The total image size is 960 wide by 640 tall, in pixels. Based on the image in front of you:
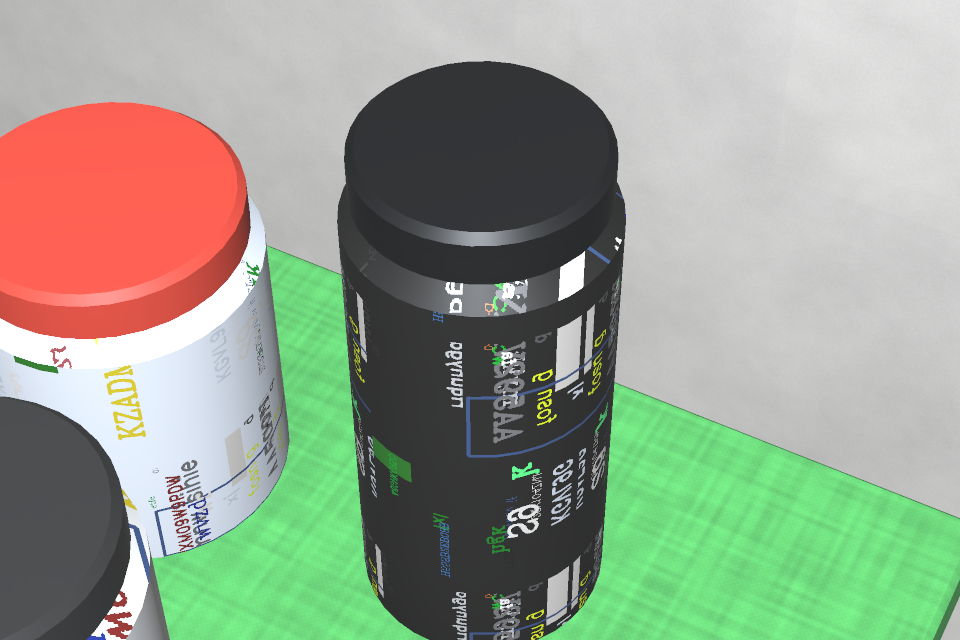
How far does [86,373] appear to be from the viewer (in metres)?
0.45

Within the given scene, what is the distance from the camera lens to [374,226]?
391mm

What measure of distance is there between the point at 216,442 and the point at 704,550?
134 millimetres

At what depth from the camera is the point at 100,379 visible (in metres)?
0.45

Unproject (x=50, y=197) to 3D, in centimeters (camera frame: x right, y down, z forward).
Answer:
(-10.3, -2.9, 45.8)

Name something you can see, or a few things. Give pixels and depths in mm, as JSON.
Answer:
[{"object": "jar", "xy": [482, 345], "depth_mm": 399}]

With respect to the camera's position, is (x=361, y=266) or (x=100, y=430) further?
(x=100, y=430)

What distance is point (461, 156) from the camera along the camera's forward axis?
39.6 centimetres

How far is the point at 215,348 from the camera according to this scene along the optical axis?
1.509 feet

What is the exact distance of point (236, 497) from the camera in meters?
0.50

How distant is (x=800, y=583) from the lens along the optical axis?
1.652 ft

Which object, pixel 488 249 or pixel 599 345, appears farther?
pixel 599 345

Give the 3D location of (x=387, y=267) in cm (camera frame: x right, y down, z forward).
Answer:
(-1.9, -1.1, 39.7)

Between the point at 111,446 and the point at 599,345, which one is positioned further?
the point at 111,446

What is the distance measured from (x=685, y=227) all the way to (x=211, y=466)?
1.088 feet

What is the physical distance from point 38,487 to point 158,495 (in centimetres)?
11.6

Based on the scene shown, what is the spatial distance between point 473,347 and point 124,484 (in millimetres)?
124

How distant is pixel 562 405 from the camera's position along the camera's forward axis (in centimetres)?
42.1
